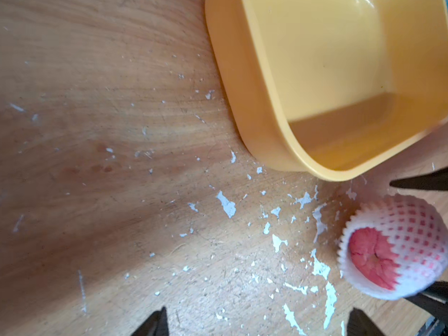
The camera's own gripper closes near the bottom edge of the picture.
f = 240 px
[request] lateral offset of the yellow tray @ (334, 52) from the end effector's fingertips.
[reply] Something like 3.0 in right.
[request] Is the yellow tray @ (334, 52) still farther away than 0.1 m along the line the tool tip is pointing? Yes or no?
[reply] yes
